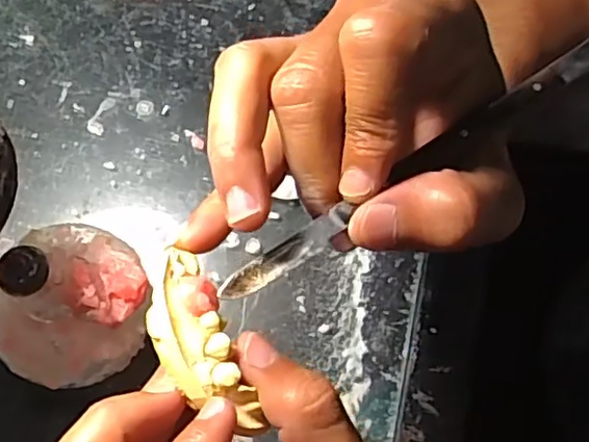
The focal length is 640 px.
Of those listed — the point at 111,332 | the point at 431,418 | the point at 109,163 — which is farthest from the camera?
the point at 109,163

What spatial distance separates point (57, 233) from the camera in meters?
0.284

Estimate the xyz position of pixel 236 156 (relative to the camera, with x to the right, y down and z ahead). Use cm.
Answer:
(-1.6, -1.8, 17.8)

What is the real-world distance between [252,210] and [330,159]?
30mm

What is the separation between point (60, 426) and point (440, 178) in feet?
0.758

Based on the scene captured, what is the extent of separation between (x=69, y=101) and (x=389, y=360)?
233 mm

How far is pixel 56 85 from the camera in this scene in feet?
1.219

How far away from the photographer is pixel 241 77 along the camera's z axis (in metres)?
0.186

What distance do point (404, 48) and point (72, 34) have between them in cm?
27.7

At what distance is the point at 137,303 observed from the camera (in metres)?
0.271

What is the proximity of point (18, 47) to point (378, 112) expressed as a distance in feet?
0.934

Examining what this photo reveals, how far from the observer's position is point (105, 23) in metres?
0.387

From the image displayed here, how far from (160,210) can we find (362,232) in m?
0.178

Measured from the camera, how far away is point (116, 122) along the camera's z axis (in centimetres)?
36.4

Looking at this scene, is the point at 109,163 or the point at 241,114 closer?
the point at 241,114

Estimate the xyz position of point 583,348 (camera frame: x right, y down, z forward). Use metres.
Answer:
(0.210, 0.094, 0.475)

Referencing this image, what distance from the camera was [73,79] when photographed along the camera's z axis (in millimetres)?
373

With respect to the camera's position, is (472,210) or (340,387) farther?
(340,387)

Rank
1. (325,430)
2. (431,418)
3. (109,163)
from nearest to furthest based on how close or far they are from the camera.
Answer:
(325,430)
(431,418)
(109,163)

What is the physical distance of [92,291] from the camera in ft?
0.834

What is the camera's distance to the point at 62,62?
1.237ft

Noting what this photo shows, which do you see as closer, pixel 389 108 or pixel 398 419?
pixel 389 108

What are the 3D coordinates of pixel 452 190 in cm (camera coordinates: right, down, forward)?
(4.4, -0.8, 18.3)
